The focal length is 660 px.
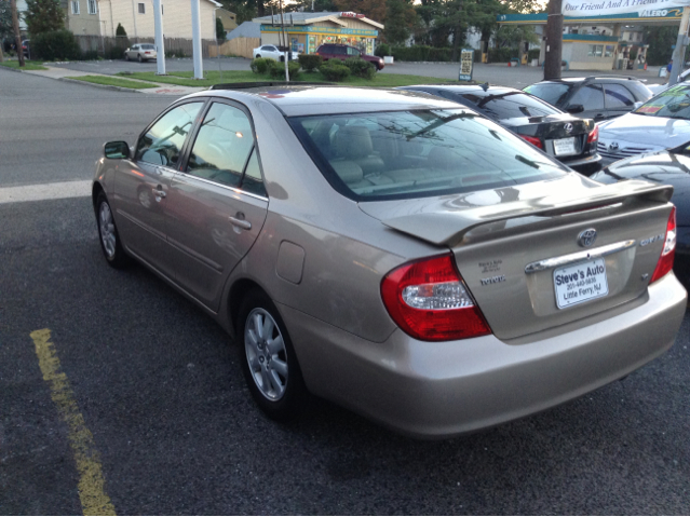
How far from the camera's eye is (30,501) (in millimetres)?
2716

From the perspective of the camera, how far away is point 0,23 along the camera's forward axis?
202 feet

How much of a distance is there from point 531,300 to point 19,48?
47.1 m

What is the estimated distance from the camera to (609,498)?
2.76 metres

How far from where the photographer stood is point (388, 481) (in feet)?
9.41

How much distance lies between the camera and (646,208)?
289cm

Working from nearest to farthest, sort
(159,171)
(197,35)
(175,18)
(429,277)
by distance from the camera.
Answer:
(429,277) < (159,171) < (197,35) < (175,18)

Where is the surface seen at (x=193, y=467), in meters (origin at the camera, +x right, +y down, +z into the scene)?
(-0.67, 0.93, 2.95)

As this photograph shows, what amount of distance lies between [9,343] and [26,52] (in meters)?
60.5

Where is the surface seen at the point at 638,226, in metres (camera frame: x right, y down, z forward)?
(1.28, -0.14, 2.88)

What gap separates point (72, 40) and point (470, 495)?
5745 centimetres

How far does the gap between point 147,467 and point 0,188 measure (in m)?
6.85

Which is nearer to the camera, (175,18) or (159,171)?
(159,171)

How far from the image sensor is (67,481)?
2.85m

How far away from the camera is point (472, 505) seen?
272 centimetres

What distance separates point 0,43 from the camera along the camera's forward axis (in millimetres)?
55305

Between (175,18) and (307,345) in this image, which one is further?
(175,18)

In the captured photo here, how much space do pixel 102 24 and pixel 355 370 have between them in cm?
6316

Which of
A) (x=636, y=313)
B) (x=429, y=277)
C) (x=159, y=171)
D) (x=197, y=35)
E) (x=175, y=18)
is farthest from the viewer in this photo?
(x=175, y=18)

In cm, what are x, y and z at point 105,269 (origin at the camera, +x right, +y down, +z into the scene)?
(-203, 9, 560)

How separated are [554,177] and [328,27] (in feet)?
180

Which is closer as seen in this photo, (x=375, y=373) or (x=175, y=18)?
(x=375, y=373)

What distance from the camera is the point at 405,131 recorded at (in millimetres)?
3566
